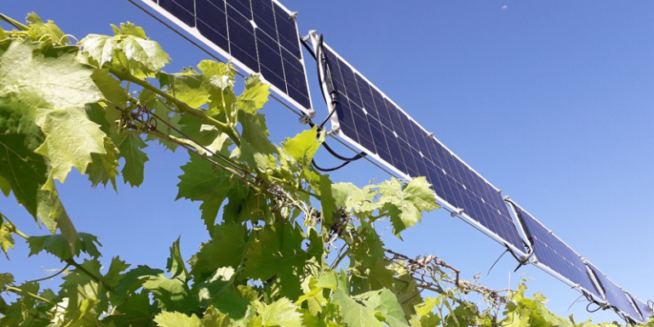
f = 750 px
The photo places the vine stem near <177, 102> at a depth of one hundred seventeen centimetres.
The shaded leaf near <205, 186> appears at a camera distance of one hundred forty-two centimetres.
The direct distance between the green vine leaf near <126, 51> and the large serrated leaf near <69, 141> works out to twenty-six centimetres.
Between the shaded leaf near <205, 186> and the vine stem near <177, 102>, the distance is twenty-nine centimetres.
